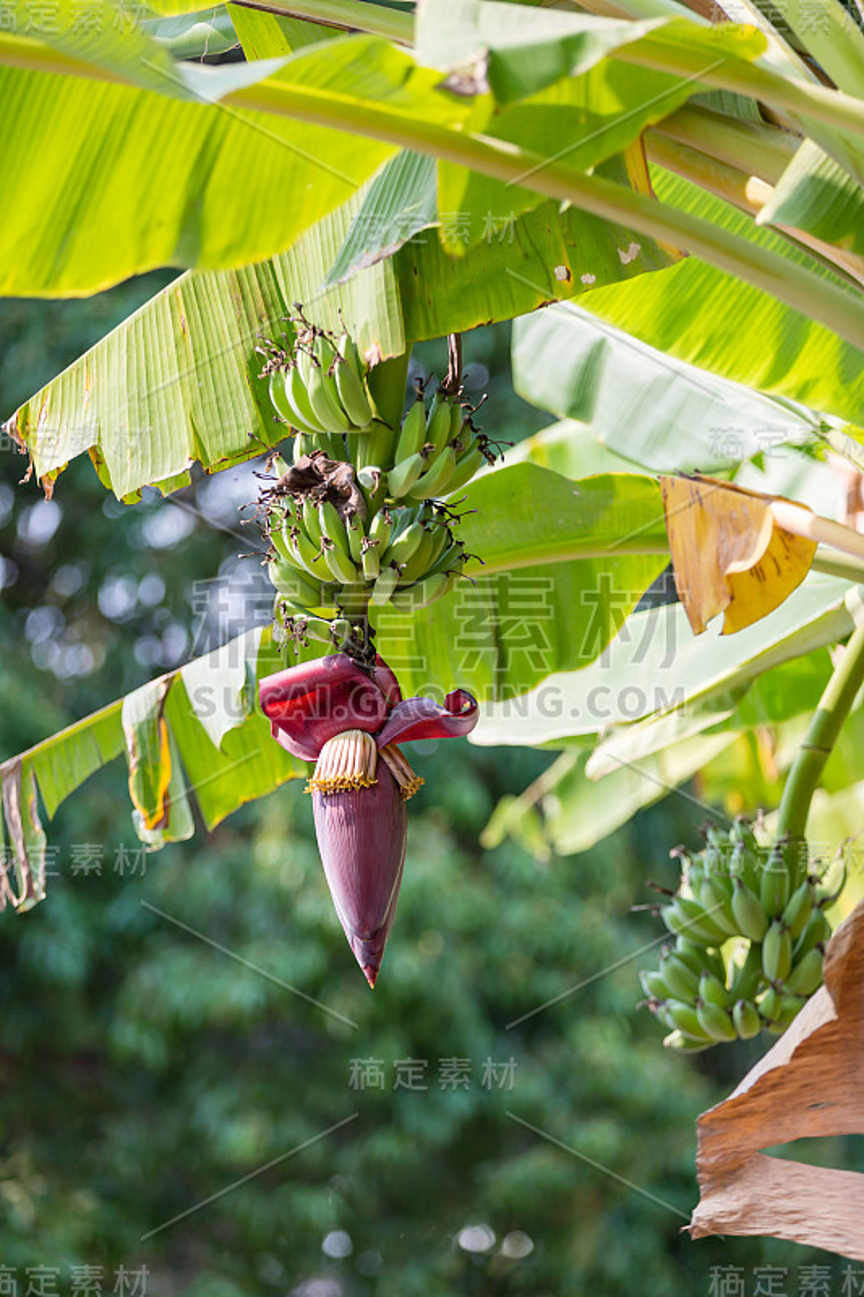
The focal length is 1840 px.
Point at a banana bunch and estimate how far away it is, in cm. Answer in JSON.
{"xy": [741, 939], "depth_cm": 202.6}
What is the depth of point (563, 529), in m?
2.02
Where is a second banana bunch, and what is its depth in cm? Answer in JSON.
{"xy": [362, 493], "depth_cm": 148.3}
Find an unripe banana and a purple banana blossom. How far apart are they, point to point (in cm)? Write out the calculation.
Unripe banana: at (352, 385), depth ~ 149.5 cm
Purple banana blossom: at (360, 777), depth ~ 142.8 cm
Offset across the image ~ 31.4 cm
Depth offset = 149.5 - 142.8 = 6.7 cm
Straight-line distance = sqrt(offset across the image**2 + depth offset**2) = sqrt(31.4**2 + 6.7**2) = 32.1 cm
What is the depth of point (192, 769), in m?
2.10
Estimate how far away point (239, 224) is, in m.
1.44
